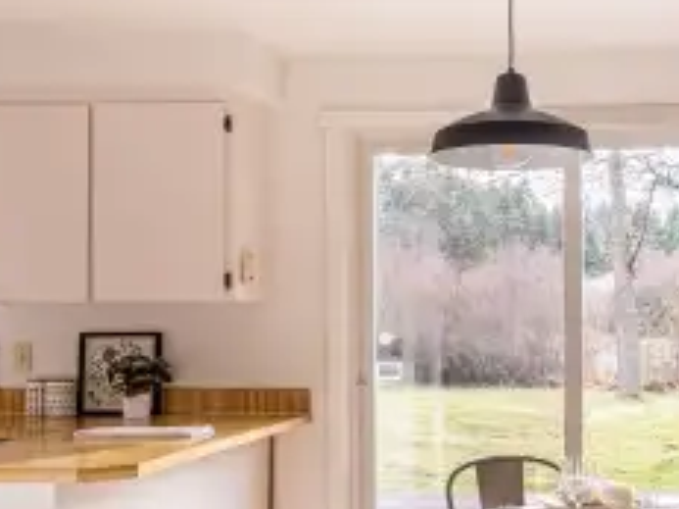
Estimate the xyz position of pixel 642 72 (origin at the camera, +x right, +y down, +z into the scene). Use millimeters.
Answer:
(1165, -710, 4079)

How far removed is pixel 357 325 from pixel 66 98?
1.34m

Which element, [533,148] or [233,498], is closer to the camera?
[533,148]

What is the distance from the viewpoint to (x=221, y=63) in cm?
409

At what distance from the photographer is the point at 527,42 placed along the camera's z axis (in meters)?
4.03

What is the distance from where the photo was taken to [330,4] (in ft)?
12.1

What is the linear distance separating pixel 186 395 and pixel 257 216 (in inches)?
29.7

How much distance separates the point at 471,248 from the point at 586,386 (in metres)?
0.72

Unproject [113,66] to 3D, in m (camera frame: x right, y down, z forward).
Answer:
(-0.78, -0.67, 4.17)

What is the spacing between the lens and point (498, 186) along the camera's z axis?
429cm

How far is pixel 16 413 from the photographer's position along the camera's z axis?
15.0 ft

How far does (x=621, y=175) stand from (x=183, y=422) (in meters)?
1.93

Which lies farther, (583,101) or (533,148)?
(583,101)

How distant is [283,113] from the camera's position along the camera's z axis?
445cm

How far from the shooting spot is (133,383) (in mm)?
4292

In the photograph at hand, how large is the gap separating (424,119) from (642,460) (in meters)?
1.60

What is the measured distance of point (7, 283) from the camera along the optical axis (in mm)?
4258

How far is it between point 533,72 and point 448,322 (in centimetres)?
104

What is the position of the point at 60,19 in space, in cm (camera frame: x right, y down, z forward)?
(-93, -80, 408)

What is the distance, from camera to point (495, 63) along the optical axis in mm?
4212
